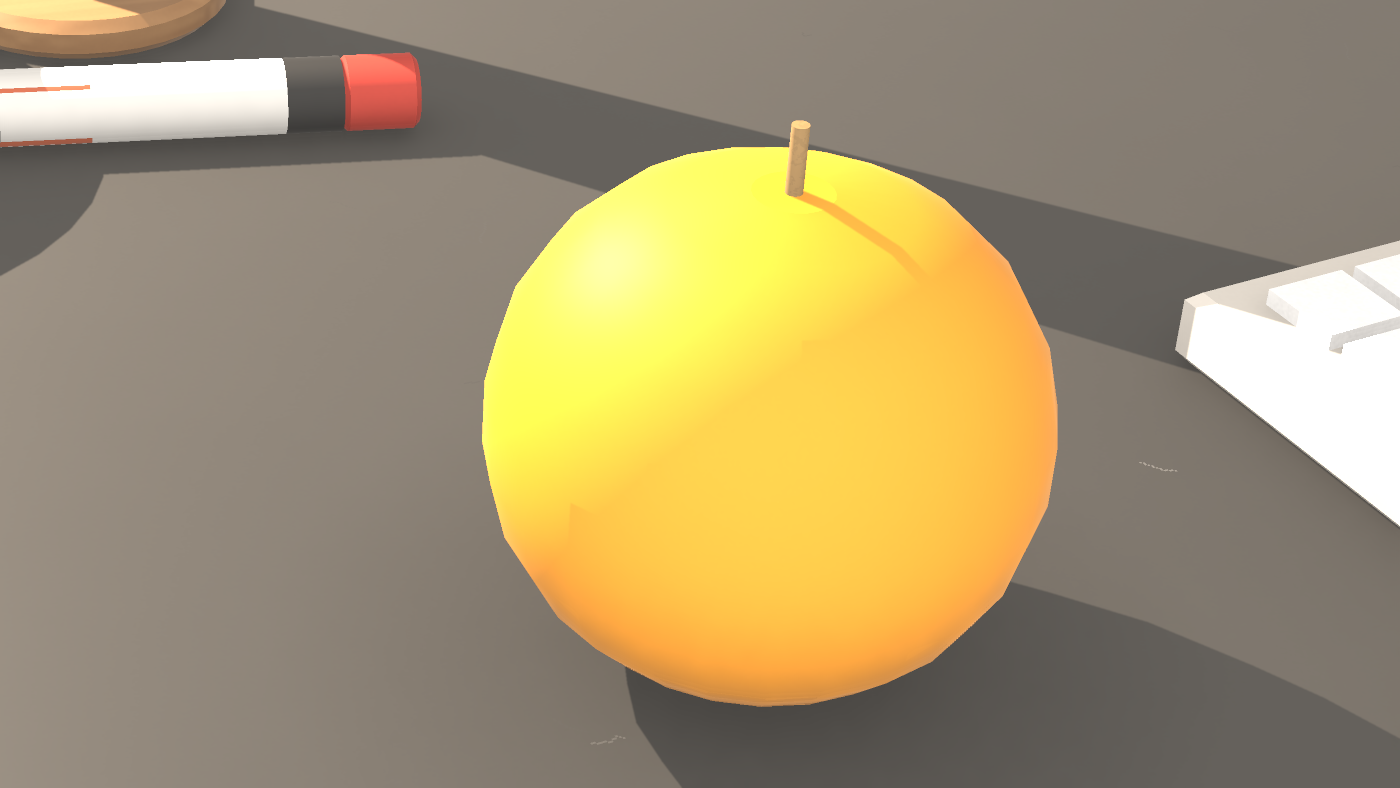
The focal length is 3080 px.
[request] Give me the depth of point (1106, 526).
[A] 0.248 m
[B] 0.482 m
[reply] B
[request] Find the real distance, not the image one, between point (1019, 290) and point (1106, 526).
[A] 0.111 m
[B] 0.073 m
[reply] B
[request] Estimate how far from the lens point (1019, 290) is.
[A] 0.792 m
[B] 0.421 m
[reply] B
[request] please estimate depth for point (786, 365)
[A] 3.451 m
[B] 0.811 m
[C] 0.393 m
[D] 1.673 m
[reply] C
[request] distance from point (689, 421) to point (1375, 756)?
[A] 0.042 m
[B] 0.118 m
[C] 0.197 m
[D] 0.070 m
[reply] B
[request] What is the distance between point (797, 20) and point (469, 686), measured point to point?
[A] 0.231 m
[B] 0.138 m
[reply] A
